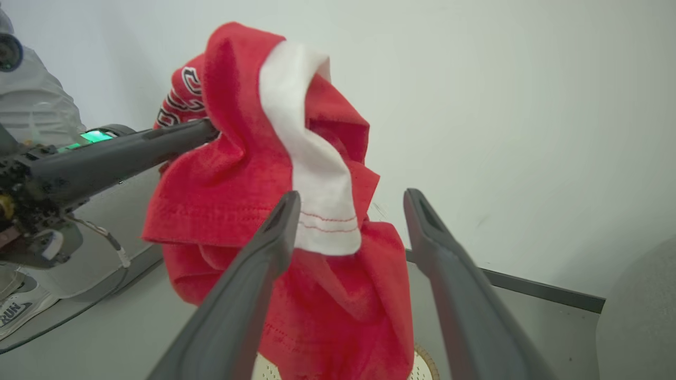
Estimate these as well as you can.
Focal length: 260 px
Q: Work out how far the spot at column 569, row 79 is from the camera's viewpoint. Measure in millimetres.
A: I'd estimate 318 millimetres.
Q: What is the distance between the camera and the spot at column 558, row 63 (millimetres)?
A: Around 316 millimetres.
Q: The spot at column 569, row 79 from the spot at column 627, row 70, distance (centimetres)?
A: About 6.0 centimetres, straight-line.
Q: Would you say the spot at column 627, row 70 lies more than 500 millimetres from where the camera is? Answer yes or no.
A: no
